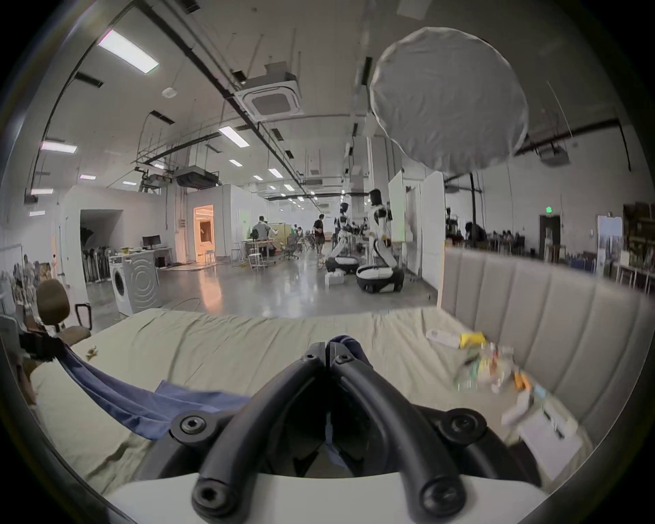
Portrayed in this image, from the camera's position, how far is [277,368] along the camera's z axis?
0.571m

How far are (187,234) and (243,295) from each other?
5711 mm

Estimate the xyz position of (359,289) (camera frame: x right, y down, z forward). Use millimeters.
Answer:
(518, 447, 3119)

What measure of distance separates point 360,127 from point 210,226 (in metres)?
6.821

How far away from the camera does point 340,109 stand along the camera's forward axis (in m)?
5.074

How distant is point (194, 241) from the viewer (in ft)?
21.168

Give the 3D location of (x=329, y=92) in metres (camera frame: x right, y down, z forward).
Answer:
(0.048, -4.978, 4.255)

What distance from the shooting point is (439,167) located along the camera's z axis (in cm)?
92.1

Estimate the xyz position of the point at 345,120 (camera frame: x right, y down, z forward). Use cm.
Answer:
(61.4, -503.1, 566.1)

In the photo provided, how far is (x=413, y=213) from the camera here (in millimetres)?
3552

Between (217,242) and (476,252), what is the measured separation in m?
7.761

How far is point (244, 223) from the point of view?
723.7 cm

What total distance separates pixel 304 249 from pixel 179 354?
6.537 m

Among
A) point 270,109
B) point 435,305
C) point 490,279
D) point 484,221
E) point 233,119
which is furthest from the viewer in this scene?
point 484,221

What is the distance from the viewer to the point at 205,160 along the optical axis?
230.13 inches

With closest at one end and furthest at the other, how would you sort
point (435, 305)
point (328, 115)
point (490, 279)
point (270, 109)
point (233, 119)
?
point (490, 279), point (435, 305), point (270, 109), point (233, 119), point (328, 115)

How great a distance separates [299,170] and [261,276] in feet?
17.635

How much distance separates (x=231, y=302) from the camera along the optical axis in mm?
2715

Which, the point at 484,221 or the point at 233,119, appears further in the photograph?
the point at 484,221

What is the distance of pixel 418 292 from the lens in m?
2.665

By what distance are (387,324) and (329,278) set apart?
8.464ft

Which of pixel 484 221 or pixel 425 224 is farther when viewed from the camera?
pixel 484 221

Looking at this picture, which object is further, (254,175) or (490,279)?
(254,175)
